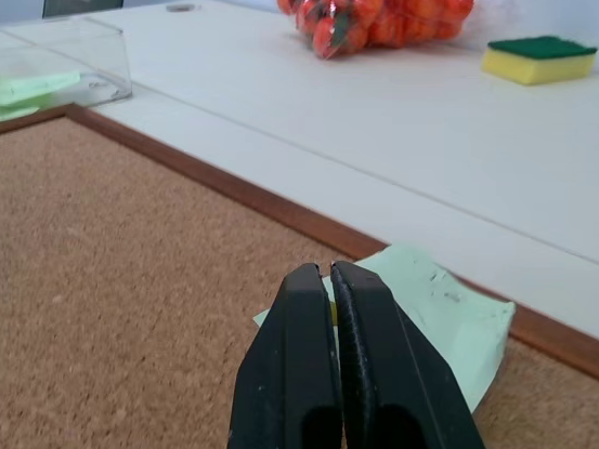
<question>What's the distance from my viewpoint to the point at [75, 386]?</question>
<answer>0.127 meters</answer>
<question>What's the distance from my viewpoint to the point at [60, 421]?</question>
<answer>0.118 meters</answer>
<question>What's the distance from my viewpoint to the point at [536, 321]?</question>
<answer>0.158 meters</answer>
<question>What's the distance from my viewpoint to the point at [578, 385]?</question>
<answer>0.138 meters</answer>
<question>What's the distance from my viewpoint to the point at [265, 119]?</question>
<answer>0.350 meters</answer>
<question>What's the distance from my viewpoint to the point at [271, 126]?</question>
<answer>0.337 meters</answer>
